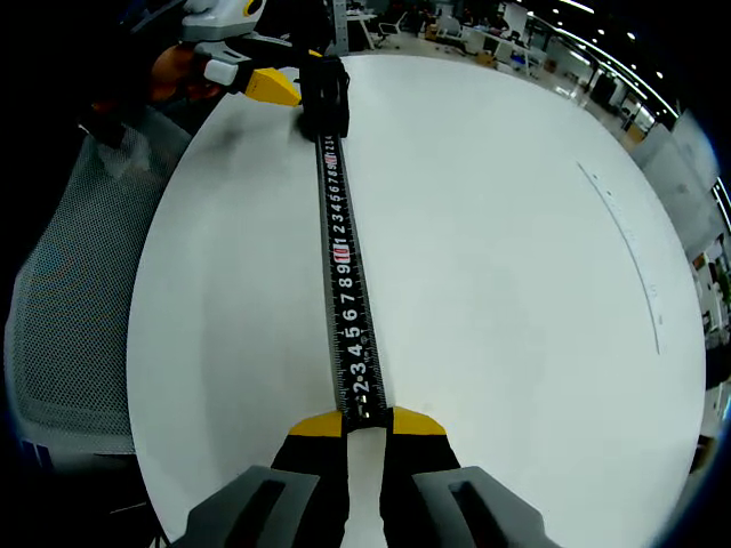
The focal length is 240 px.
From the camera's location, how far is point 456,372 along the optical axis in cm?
13.2

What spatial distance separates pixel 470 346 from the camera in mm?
137

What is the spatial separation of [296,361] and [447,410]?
0.308 ft

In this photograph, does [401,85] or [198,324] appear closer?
[198,324]

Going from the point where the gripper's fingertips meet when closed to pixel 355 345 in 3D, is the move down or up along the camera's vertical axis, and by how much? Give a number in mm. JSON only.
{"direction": "up", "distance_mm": 34}

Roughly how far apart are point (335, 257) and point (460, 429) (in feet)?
0.422

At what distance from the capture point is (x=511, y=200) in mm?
178

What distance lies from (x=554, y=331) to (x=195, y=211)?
317 millimetres

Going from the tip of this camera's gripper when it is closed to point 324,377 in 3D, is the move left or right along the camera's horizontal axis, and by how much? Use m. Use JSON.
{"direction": "left", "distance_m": 0.029}

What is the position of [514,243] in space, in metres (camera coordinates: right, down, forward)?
(0.115, -0.035, 0.163)

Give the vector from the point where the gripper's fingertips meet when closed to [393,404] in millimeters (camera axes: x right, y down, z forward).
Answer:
(11, 4, 1)

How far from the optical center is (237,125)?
22.3 cm

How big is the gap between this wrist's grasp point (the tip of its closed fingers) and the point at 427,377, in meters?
0.033

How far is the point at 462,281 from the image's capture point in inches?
5.96

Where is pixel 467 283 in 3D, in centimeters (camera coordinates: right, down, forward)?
(6.6, -0.3, 15.1)

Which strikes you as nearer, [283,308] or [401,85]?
[283,308]

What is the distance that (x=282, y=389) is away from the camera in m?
0.128

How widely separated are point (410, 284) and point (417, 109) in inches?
8.91

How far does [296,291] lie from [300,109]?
23.6 cm

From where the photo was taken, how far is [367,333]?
0.121 meters

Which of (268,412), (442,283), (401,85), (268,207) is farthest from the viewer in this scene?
(401,85)

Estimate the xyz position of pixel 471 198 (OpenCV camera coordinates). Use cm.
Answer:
(8.5, -7.5, 17.6)

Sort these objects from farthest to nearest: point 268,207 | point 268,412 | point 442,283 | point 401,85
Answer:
point 401,85, point 268,207, point 442,283, point 268,412

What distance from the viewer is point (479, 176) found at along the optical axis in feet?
0.610

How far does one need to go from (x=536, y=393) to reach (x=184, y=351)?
0.249 m

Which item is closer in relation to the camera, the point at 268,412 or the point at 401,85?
the point at 268,412

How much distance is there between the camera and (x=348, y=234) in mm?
146
